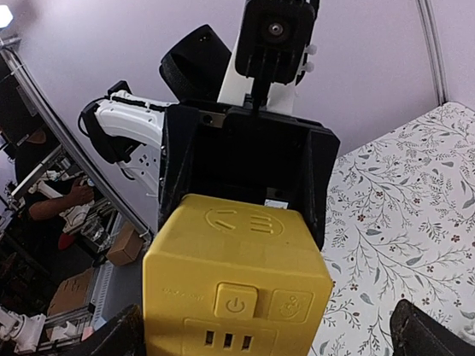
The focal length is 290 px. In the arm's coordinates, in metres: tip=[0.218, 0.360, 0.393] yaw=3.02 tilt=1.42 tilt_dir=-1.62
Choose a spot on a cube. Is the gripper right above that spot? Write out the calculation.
Cube: pixel (237, 290)
Going straight down, the gripper lands at: (267, 323)
Offset right in the picture ≈ 0.002 m
Offset up in the picture ≈ 0.000 m
Picture right, in the arm's axes = (cos(yaw), sin(yaw)) = (cos(3.02), sin(3.02)) = (-0.993, 0.121)
Picture up, in the arm's axes = (-sin(yaw), cos(yaw)) = (-0.121, -0.993)
Move = offset right × picture right + offset up × picture up = 0.002 × (-0.993, 0.121) + 0.000 × (-0.121, -0.993) = (-0.002, 0.000) m
Target = tip + move = (0.218, 0.360) + (-0.002, 0.000) = (0.216, 0.360) m
Distance to move = √((-0.002)² + 0.000²) = 0.002 m
Lined up (within 0.02 m)? 0.002 < 0.02, so yes
